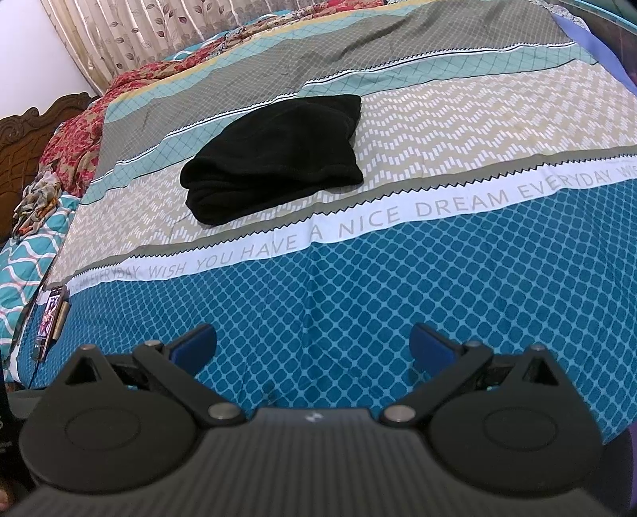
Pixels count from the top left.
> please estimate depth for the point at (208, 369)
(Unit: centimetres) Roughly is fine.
24 centimetres
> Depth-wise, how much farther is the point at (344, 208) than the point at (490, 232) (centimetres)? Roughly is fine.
8 centimetres
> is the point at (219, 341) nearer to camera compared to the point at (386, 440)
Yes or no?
no
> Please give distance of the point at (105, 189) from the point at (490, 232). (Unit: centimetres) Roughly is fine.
85 centimetres
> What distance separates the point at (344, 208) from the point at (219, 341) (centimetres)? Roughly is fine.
18 centimetres
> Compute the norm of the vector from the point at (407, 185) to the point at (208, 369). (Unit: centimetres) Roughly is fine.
26 centimetres
